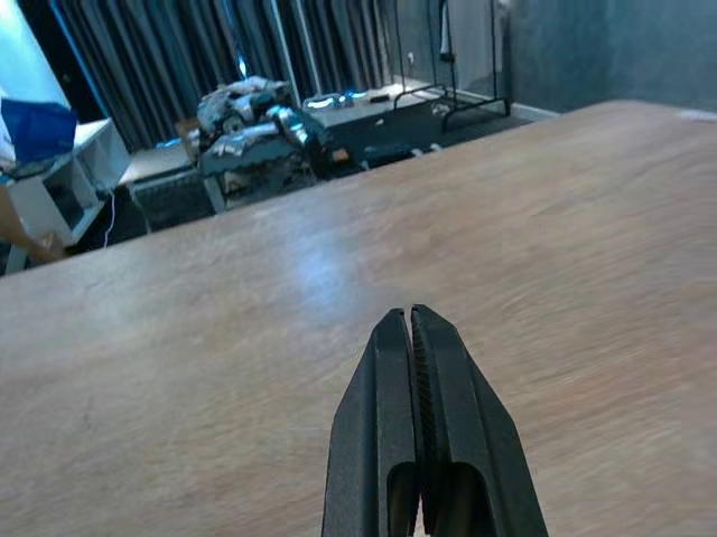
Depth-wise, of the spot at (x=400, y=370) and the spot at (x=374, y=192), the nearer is the spot at (x=400, y=370).
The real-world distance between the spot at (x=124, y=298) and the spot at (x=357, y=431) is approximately 397 mm.
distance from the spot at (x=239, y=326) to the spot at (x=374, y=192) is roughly 239 mm
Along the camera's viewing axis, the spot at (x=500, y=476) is 67 mm out.
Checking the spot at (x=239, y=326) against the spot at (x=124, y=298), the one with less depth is the spot at (x=239, y=326).
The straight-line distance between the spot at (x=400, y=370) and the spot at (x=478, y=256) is 283 mm.
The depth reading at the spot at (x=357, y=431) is 72 mm.
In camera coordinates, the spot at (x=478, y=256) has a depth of 348 mm.
